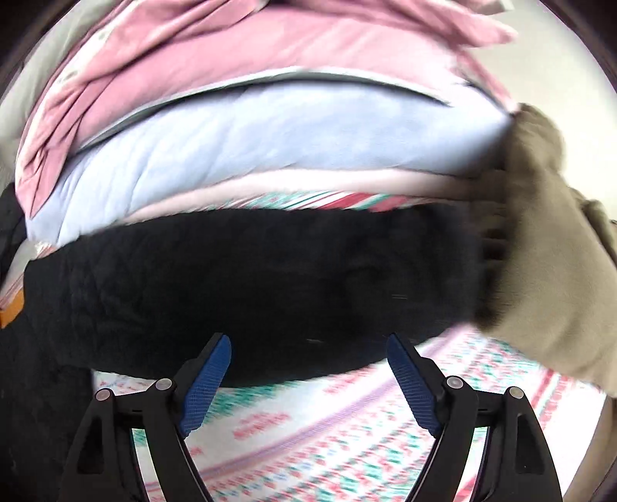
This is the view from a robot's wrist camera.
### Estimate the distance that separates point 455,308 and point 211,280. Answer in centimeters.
~18.6 centimeters

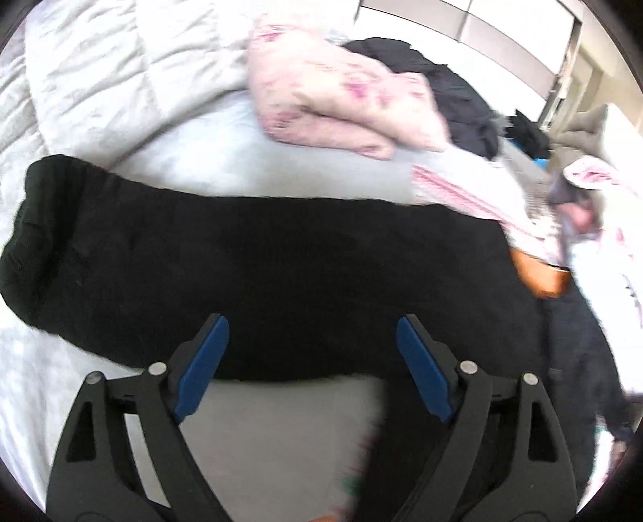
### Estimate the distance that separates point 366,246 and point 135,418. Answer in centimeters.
~23.9 centimeters

